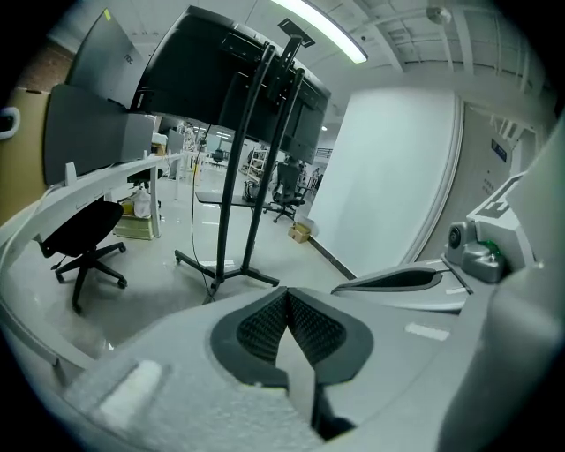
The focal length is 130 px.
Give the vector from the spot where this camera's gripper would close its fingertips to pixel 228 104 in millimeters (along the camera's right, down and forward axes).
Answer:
(-270, -617, 364)

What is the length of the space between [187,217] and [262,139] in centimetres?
145.4

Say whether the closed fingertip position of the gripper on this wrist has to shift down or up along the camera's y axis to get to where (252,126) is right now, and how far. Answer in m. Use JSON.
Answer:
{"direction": "up", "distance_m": 0.554}

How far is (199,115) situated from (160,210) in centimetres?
160.8

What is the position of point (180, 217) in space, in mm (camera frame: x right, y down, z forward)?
(-1307, -80, 1437)

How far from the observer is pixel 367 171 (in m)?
1.292

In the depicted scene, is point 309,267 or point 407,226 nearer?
point 407,226

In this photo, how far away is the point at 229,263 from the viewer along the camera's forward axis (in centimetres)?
111.8

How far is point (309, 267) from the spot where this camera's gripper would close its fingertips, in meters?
1.391

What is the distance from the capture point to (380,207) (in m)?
1.172

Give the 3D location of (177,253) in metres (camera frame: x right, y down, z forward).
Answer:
(-0.803, 0.226, 0.832)

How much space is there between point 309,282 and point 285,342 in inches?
24.37

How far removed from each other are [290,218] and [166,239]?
2080 millimetres

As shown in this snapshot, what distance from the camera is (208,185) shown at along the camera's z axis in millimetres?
3045

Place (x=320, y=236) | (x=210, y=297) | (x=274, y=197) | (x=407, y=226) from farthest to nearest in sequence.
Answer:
(x=274, y=197)
(x=320, y=236)
(x=407, y=226)
(x=210, y=297)

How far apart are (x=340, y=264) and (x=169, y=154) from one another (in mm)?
2201

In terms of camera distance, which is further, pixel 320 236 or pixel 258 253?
pixel 320 236

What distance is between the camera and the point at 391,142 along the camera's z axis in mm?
1039

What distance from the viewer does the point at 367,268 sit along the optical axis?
4.062 feet

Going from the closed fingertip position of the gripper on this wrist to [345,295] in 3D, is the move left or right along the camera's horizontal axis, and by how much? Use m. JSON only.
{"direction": "right", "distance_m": 0.040}

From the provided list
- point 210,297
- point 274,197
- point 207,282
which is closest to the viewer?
point 210,297

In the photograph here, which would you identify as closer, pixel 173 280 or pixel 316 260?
pixel 173 280

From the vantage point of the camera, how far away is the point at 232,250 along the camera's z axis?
129.8cm

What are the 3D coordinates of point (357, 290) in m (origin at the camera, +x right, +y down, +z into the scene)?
(0.057, 0.051, 0.088)

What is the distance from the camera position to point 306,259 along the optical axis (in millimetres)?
1542

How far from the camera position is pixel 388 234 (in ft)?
3.587

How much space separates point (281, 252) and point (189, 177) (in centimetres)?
354.5
